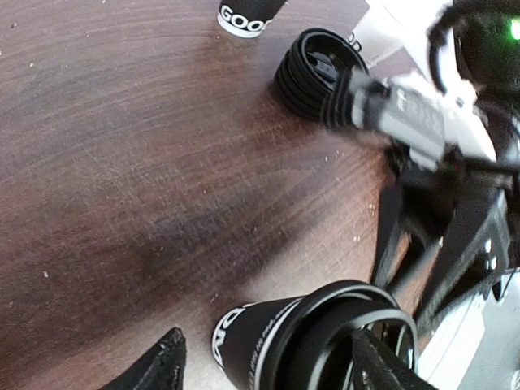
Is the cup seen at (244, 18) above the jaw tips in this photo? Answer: Yes.
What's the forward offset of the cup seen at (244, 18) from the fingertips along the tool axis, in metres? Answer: About 0.266 m along the axis.
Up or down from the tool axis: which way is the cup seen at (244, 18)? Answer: Move the gripper up.
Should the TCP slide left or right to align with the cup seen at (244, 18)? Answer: Hmm, left.
